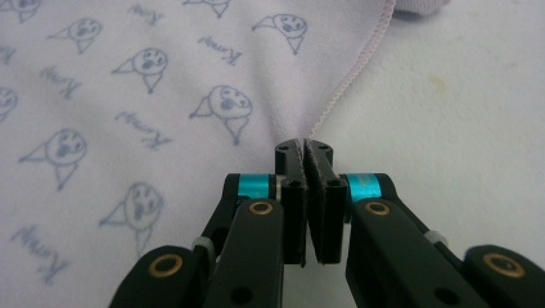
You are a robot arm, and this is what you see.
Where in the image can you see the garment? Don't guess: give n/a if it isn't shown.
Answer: column 316, row 81
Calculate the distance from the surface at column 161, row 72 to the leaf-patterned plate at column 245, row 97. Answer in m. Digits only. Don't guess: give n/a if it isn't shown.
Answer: n/a
